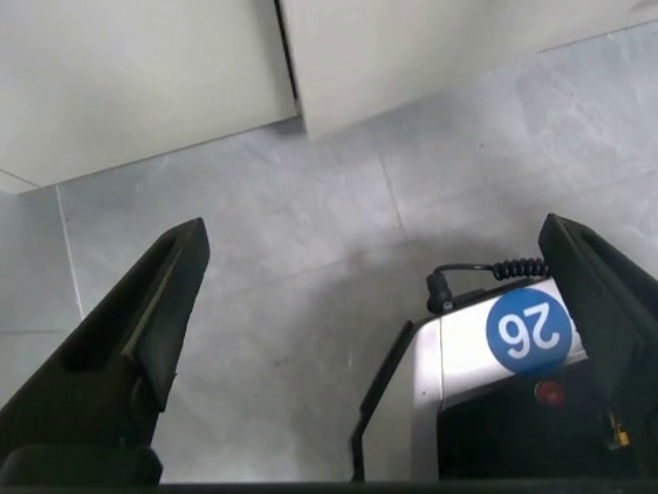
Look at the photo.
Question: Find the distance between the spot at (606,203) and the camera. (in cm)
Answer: Approx. 74.4 cm.

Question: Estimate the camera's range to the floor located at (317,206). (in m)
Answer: Approx. 0.746 m.

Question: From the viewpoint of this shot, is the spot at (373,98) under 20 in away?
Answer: No.

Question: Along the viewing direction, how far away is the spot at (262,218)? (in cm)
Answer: Approx. 74.2 cm.

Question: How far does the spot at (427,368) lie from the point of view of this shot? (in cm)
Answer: Approx. 45.8 cm.

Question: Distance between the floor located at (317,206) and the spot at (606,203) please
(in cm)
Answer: Approx. 49.4 cm.

